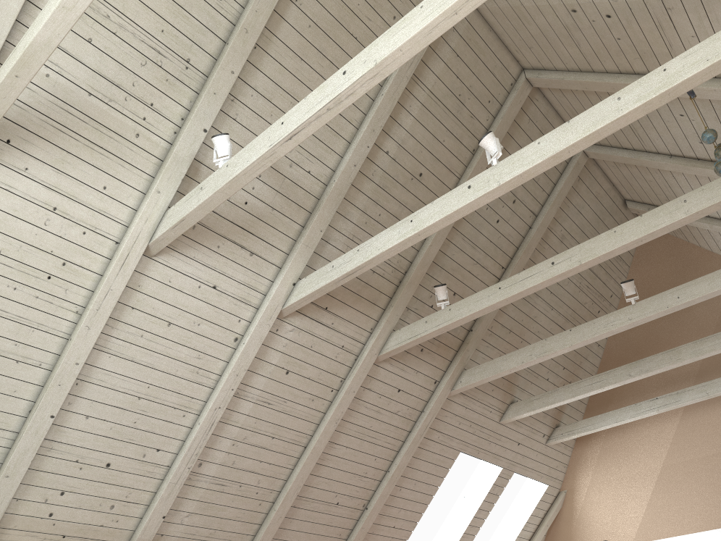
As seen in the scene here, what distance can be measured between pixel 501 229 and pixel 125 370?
1887 millimetres

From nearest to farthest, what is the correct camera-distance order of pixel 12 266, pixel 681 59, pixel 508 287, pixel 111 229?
pixel 681 59 < pixel 12 266 < pixel 111 229 < pixel 508 287

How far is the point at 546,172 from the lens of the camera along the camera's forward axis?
326 cm

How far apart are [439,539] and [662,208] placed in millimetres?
2639

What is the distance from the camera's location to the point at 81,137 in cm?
199

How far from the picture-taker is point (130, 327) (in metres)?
2.24

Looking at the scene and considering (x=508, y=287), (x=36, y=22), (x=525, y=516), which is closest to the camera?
(x=36, y=22)

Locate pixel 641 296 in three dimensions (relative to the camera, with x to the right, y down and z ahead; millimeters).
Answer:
(1748, 165, 3985)

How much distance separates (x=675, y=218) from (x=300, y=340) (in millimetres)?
1491

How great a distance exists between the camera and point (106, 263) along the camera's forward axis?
213cm

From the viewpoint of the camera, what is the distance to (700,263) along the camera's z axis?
380 centimetres

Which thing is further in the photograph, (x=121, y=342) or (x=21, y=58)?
(x=121, y=342)

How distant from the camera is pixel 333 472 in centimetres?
304

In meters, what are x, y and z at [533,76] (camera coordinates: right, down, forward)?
(0.75, -0.83, 2.89)

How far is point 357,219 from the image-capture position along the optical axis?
2.68 m

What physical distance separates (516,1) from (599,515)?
11.3 feet

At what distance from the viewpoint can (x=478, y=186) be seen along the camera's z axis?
2.09 m

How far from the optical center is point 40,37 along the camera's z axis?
153cm

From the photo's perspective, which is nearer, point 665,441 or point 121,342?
point 121,342

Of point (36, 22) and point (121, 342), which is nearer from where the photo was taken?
point (36, 22)

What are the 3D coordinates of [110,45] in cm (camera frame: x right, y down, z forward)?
(-74, -66, 197)

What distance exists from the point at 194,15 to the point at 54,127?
0.55 meters

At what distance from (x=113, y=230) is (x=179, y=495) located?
1152 millimetres
